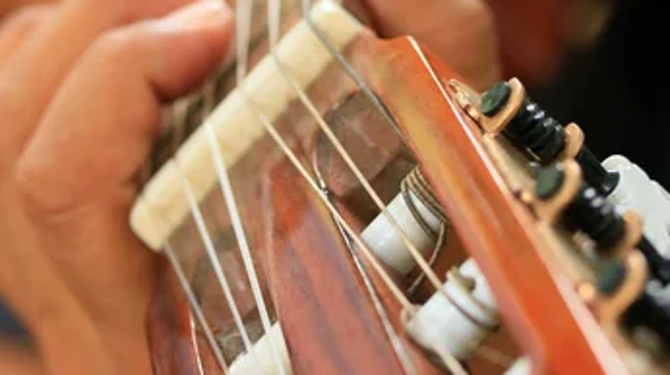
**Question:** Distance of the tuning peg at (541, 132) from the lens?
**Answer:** 13.6 in

